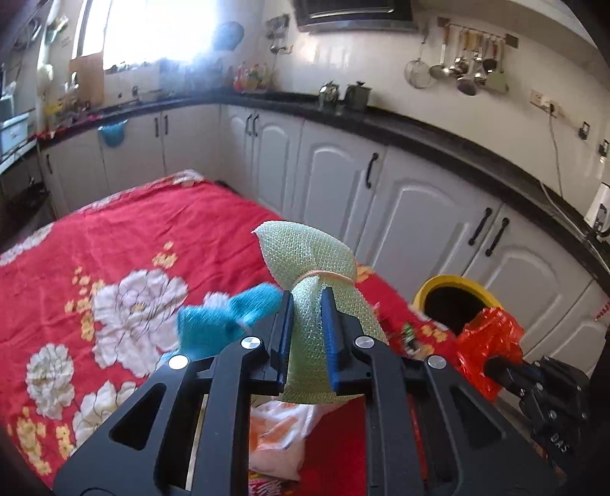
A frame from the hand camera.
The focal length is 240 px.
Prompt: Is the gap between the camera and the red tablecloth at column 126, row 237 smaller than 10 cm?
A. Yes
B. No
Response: B

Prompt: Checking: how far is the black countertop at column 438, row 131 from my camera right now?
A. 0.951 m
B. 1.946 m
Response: A

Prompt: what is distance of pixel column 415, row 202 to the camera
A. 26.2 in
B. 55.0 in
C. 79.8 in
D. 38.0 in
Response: A

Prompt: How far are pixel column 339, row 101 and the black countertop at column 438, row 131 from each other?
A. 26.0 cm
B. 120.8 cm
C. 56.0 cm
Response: C

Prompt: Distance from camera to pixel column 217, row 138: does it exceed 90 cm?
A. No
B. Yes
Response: B

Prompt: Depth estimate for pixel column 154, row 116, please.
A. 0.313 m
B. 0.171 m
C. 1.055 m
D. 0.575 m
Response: C

